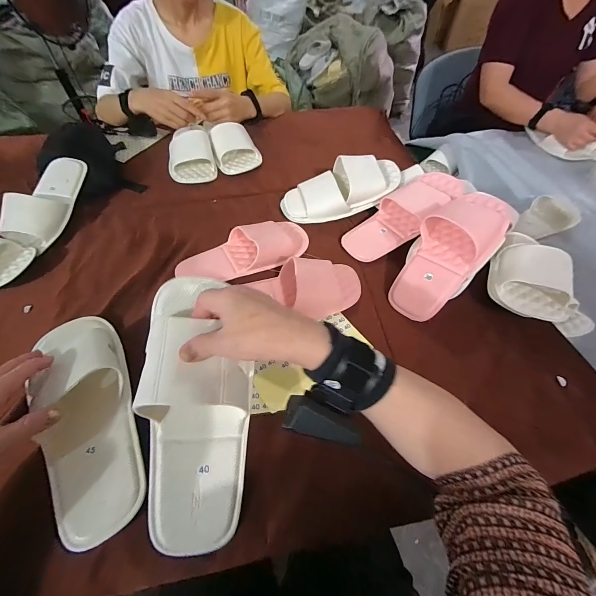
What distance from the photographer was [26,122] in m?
1.43

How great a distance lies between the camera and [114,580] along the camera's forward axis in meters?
0.28

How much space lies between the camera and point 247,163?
0.69 metres

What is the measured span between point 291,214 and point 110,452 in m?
0.47

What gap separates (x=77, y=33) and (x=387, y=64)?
1.87 metres

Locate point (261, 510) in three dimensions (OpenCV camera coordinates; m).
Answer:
(-0.039, 0.229, 0.316)

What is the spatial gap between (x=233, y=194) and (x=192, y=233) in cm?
14.9

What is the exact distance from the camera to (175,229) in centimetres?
57.5

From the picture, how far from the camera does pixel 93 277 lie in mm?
511

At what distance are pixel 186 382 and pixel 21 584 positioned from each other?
0.823ft

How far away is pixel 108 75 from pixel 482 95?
4.024ft

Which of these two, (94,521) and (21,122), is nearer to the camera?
(94,521)

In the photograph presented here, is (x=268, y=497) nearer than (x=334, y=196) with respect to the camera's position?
Yes

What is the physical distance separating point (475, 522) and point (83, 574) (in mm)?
363

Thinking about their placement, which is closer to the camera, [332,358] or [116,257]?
[332,358]

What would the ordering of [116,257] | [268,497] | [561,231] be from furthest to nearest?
[561,231]
[116,257]
[268,497]

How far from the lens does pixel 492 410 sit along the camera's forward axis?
1.278 ft

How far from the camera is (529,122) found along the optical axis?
99.4cm

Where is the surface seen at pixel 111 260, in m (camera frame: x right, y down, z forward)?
(-0.335, -0.067, 0.526)

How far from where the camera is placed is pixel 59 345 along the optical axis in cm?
38.2

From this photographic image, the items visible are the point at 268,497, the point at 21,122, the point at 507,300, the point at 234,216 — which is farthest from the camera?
the point at 21,122

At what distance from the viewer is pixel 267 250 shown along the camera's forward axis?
0.48 metres

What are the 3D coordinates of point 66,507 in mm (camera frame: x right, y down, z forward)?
(-240, 218, 303)
